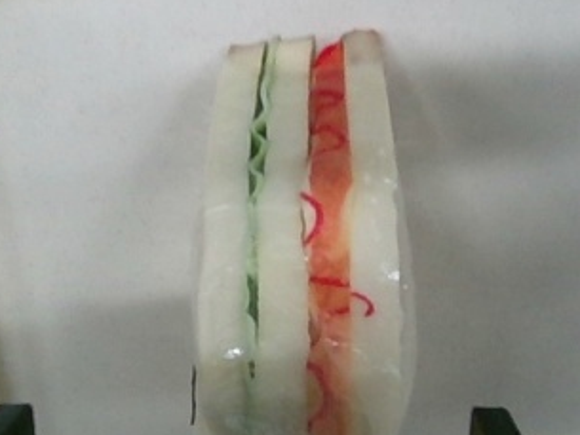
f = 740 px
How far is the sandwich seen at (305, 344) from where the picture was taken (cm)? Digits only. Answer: 16.6
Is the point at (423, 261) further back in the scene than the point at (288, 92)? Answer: Yep.
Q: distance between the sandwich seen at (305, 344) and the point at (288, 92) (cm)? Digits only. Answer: 7.7
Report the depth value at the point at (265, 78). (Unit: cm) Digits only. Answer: 21.3
